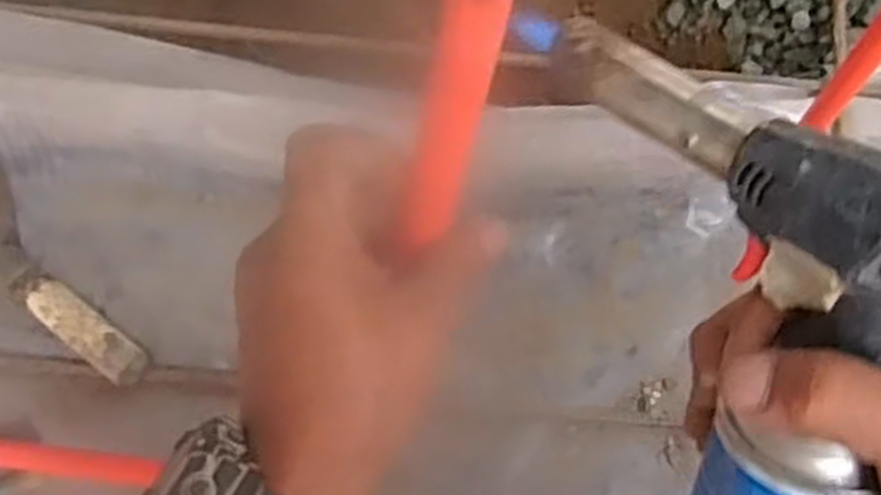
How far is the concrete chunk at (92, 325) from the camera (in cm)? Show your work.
Edge pixels: (26, 283), (140, 378)
Actual size ~ 11.8 cm
Apparent size = sqrt((140 - 26)**2 + (378 - 283)**2) = 148 px
Focal length ~ 950 px
Depth = focal length * actual size / apparent size = 950 * 11.8 / 148 = 75.7 cm
